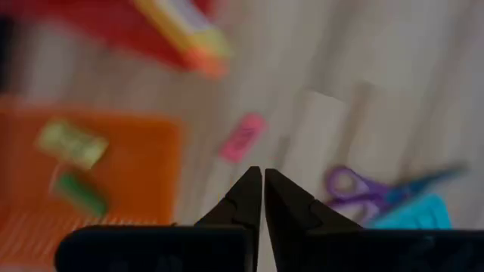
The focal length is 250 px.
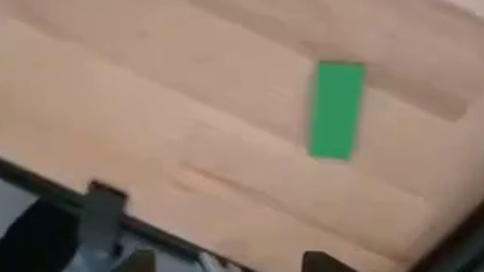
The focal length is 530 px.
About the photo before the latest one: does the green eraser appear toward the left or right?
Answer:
Left.
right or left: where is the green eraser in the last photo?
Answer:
Right.
